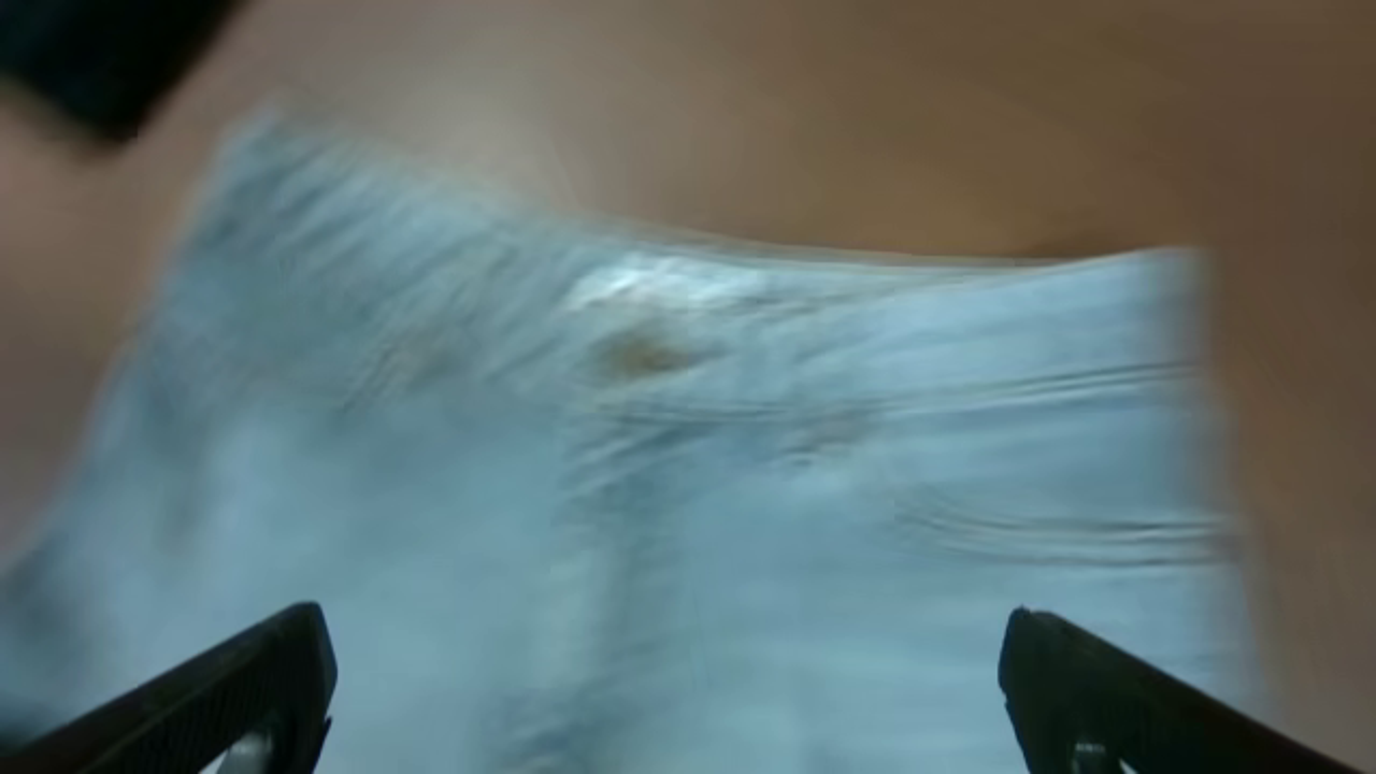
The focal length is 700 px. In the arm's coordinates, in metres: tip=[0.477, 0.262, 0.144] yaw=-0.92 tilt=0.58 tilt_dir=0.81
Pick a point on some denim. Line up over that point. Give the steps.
Denim: pixel (667, 482)
Spot straight below the gripper: (728, 547)
Gap right in the image ≈ -0.023 m
Gap up in the image ≈ 0.023 m
Image right, in the arm's axes = (cos(yaw), sin(yaw)) = (cos(-0.92), sin(-0.92)) = (0.606, -0.796)
Image up, in the arm's axes = (-sin(yaw), cos(yaw)) = (0.796, 0.606)
Move = gap right × image right + gap up × image up = -0.023 × (0.606, -0.796) + 0.023 × (0.796, 0.606) = (0.004, 0.032) m
Goal = tip + move = (0.477, 0.262) + (0.004, 0.032) = (0.481, 0.294) m
Length of the move = √(0.004² + 0.032²) = 0.032 m
Lined up already (within 0.02 m)? 0.032 ≥ 0.02, so no
